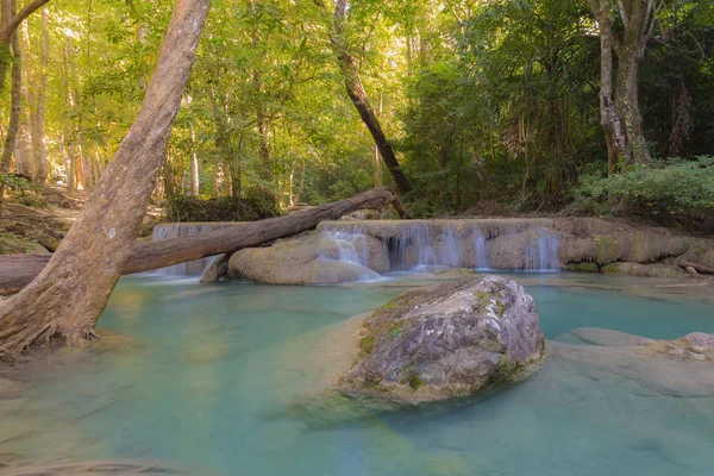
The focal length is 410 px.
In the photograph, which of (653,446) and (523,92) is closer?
(653,446)

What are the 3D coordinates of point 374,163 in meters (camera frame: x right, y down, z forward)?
(1.01, -4.35, 24.20)

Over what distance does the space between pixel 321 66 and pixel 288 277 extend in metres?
6.80

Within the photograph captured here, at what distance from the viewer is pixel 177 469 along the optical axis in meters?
2.08

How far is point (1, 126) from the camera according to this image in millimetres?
25219

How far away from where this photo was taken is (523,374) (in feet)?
9.96

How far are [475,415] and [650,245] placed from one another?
311 inches

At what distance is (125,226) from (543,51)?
474 inches

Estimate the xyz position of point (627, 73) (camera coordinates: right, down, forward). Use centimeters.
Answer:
(599, -364, 916)

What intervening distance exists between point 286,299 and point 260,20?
4241 mm

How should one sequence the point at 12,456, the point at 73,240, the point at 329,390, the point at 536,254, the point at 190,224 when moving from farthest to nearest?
the point at 190,224, the point at 536,254, the point at 73,240, the point at 329,390, the point at 12,456

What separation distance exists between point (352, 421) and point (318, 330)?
7.23 feet

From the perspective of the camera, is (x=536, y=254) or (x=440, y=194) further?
(x=440, y=194)

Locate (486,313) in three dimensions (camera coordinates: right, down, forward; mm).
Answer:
(928, 543, 2975)

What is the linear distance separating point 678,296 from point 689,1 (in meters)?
7.44

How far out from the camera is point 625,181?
26.0ft

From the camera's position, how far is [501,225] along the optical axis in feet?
31.3

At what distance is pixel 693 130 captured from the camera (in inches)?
419

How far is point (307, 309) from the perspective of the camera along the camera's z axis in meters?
5.86

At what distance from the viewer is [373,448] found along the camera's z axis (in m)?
2.26

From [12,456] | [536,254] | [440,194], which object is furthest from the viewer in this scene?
[440,194]

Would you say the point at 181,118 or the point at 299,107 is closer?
the point at 181,118

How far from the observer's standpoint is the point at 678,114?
34.2ft
